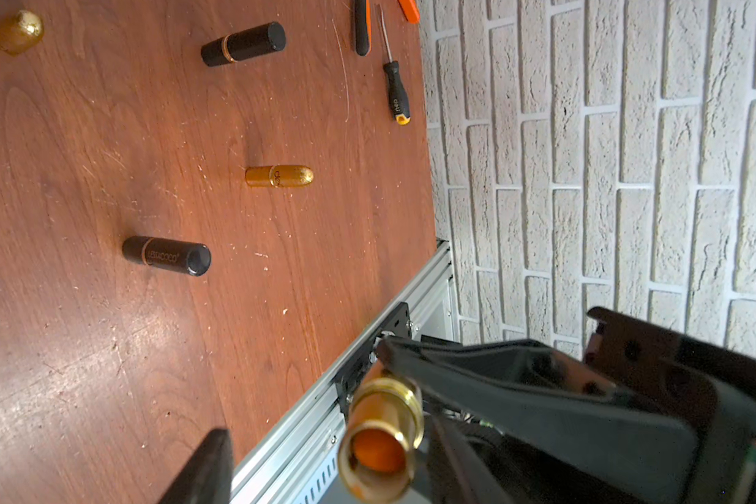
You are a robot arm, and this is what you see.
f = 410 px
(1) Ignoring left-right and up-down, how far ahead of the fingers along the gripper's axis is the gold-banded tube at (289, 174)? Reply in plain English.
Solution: Looks like 27.9 cm.
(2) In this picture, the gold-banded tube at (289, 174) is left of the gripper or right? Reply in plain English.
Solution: Left for the gold-banded tube at (289, 174).
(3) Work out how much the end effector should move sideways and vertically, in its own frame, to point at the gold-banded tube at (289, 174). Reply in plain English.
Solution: It's 4.1 cm to the left and 5.7 cm down.
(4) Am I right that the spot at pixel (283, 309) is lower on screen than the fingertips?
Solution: No.
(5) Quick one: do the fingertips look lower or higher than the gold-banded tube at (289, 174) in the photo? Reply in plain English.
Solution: In the photo, the fingertips appear lower than the gold-banded tube at (289, 174).
